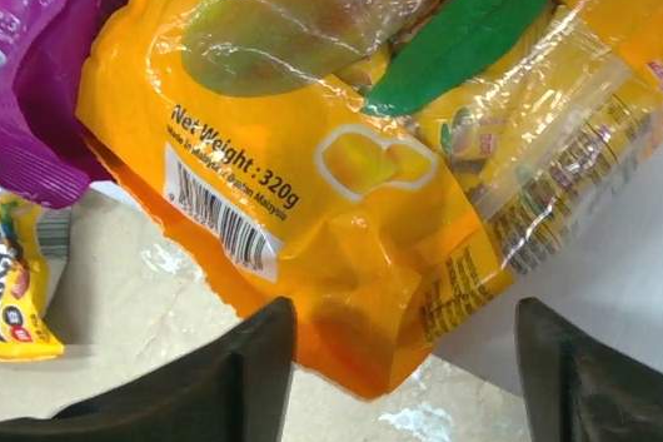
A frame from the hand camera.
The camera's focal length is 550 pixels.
> If this photo were flipped horizontally, which side would the yellow packet located at (5, 334) be on, right or left?
a) left
b) right
b
> If the two vertical halves of the frame changed places, would the yellow packet located at (5, 334) be found to the right of the centre line?
a) no
b) yes
b
